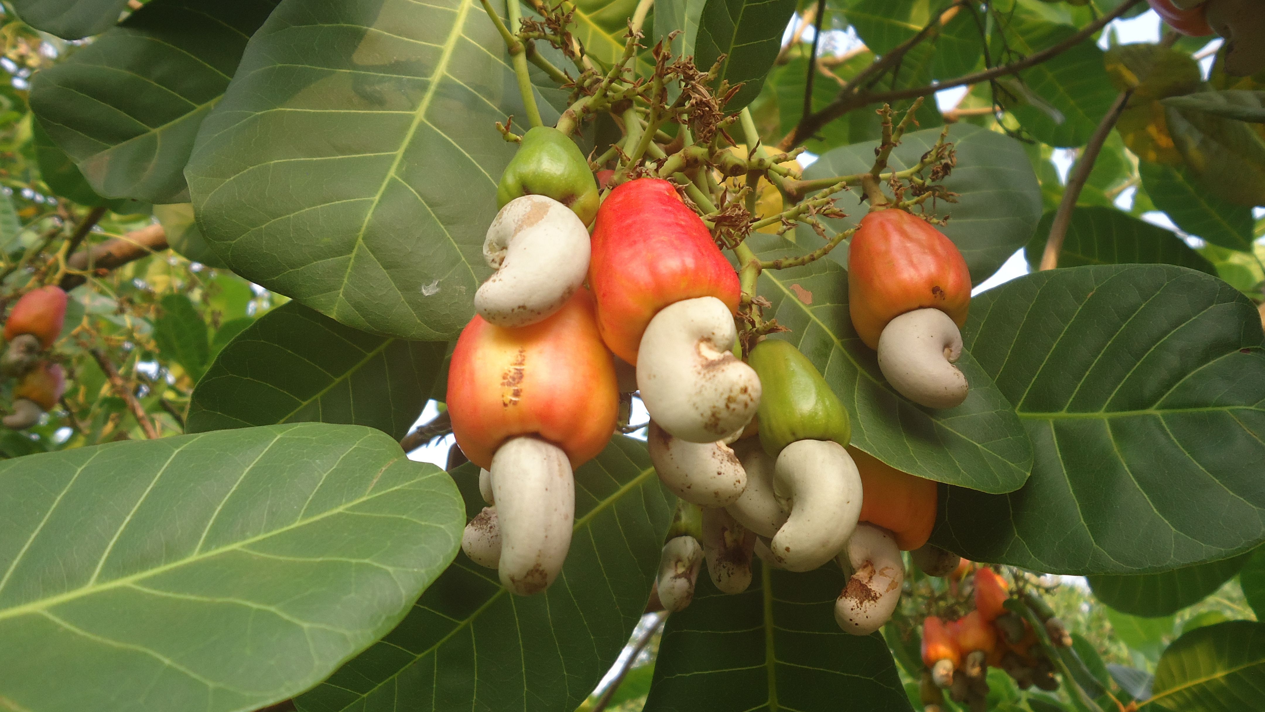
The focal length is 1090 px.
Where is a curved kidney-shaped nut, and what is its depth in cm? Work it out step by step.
Location: (533, 512)
Edges: (531, 593), (533, 437)
Size in pixels = sqrt((533 - 531)^2 + (593 - 437)^2) = 156 px
Real size: about 3.9 cm
Distance from the camera = focal length * real size / size in pixels = 1090 * 3.9 / 156 = 27.2 cm
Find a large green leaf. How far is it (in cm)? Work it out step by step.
Location: (874, 402)
Edges: (748, 240), (1016, 488)
Size in pixels = sqrt((1016 - 748)^2 + (488 - 240)^2) = 365 px
Real size: about 12.1 cm
Distance from the camera = focal length * real size / size in pixels = 1090 * 12.1 / 365 = 36.1 cm
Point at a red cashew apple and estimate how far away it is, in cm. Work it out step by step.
Location: (650, 261)
Edges: (627, 361), (669, 182)
Size in pixels = sqrt((669 - 627)^2 + (361 - 182)^2) = 184 px
Real size: about 4.8 cm
Distance from the camera = focal length * real size / size in pixels = 1090 * 4.8 / 184 = 28.4 cm
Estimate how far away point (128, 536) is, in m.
0.288
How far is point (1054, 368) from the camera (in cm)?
40.7
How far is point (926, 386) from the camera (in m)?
0.325
